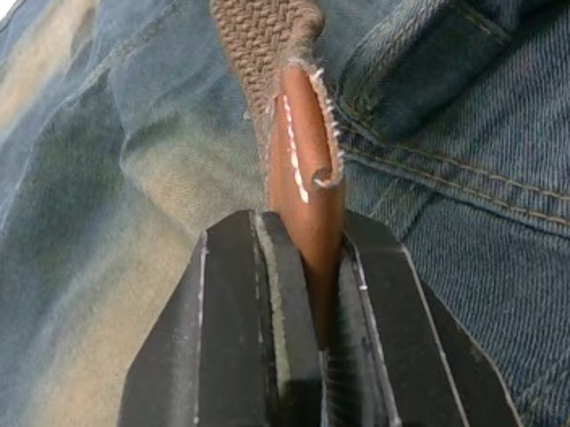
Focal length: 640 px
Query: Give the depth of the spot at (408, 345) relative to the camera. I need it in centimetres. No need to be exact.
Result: About 6 cm.
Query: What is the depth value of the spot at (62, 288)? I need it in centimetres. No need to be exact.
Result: About 27 cm.
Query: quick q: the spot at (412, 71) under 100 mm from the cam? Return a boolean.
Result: False
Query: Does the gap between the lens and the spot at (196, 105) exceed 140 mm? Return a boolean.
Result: True
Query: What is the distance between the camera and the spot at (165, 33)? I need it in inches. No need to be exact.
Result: About 11 in.
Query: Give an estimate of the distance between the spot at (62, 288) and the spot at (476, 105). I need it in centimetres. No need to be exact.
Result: About 19 cm.
